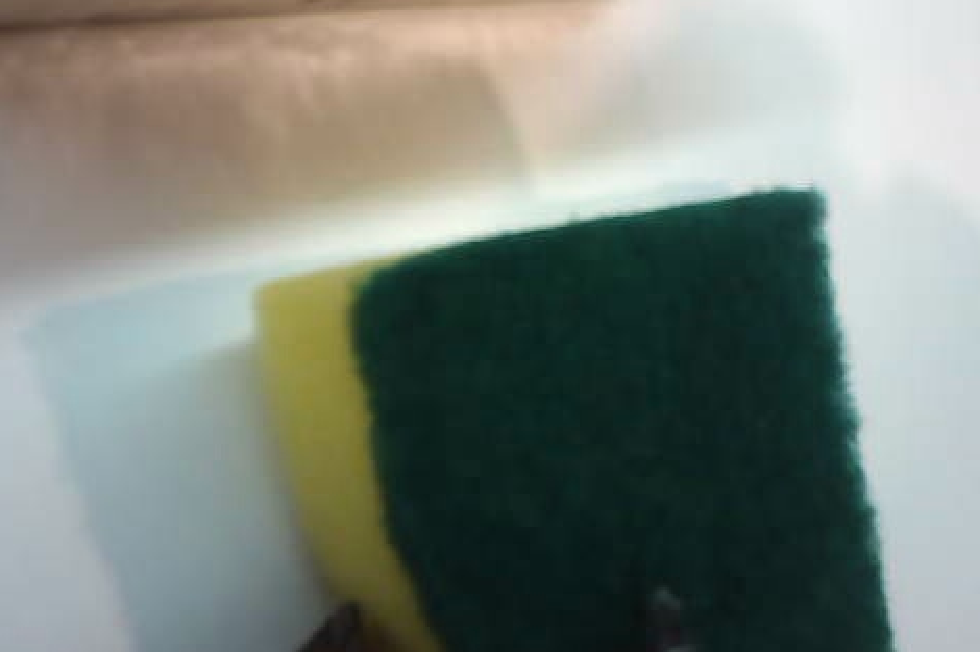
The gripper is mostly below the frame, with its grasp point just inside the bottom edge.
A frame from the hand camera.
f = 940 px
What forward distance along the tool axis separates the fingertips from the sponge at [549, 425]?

about 1.0 centimetres

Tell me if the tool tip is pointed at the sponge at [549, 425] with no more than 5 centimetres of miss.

yes

